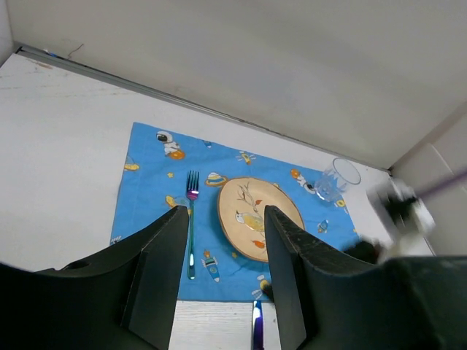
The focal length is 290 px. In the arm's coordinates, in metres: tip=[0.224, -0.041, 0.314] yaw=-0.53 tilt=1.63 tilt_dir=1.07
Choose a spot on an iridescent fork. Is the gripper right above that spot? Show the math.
Iridescent fork: at (193, 175)
Going straight down, the gripper lands at: (128, 343)
Gap right in the image: about 0.053 m
Gap up in the image: about 0.308 m
Image right, in the arm's axes = (cos(yaw), sin(yaw)) = (cos(-0.53), sin(-0.53)) = (0.863, -0.506)
Image up, in the arm's axes = (-sin(yaw), cos(yaw)) = (0.506, 0.863)
Move = gap right * image right + gap up * image up = 0.053 * (0.863, -0.506) + 0.308 * (0.506, 0.863) = (0.202, 0.239) m
Goal = tip + move = (0.224, -0.041) + (0.202, 0.239) = (0.426, 0.198) m
Length of the move = sqrt(0.202^2 + 0.239^2) = 0.313 m
Lined up (within 0.02 m)? 0.313 >= 0.02, so no
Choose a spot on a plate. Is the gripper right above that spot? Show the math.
Plate: at (244, 198)
Going straight down, the gripper lands at: (128, 343)
Gap right in the image: about 0.164 m
Gap up in the image: about 0.284 m
Image right, in the arm's axes = (cos(yaw), sin(yaw)) = (cos(-0.53), sin(-0.53)) = (0.863, -0.506)
Image up, in the arm's axes = (-sin(yaw), cos(yaw)) = (0.506, 0.863)
Move = gap right * image right + gap up * image up = 0.164 * (0.863, -0.506) + 0.284 * (0.506, 0.863) = (0.285, 0.162) m
Goal = tip + move = (0.224, -0.041) + (0.285, 0.162) = (0.509, 0.121) m
Length of the move = sqrt(0.285^2 + 0.162^2) = 0.328 m
Lined up (within 0.02 m)? 0.328 >= 0.02, so no
